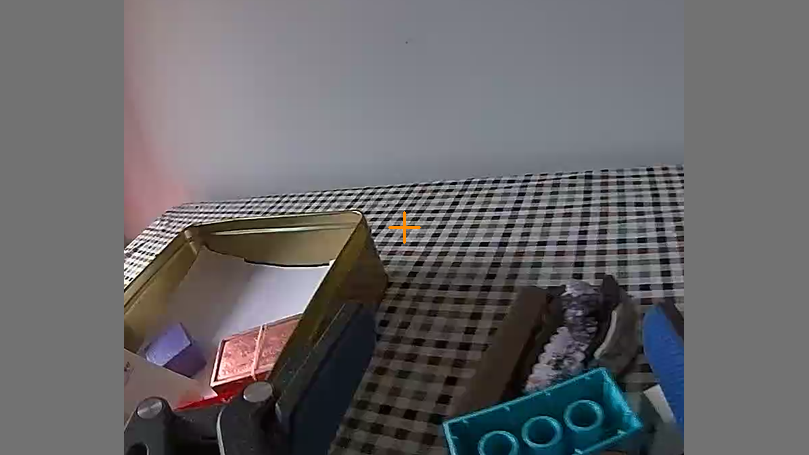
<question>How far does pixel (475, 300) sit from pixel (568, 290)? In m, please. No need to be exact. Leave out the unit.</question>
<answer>0.07</answer>
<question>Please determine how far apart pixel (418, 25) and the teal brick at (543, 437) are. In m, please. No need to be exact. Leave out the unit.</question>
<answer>0.34</answer>
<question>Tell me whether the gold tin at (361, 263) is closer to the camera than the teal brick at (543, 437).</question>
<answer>No</answer>
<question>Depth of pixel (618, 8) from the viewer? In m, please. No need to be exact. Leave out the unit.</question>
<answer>0.27</answer>
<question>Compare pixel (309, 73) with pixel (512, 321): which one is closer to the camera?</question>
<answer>pixel (512, 321)</answer>
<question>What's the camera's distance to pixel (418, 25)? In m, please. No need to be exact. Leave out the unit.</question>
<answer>0.34</answer>
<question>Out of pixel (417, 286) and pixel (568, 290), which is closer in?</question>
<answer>pixel (568, 290)</answer>
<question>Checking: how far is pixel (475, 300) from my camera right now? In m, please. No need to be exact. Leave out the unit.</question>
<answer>0.24</answer>
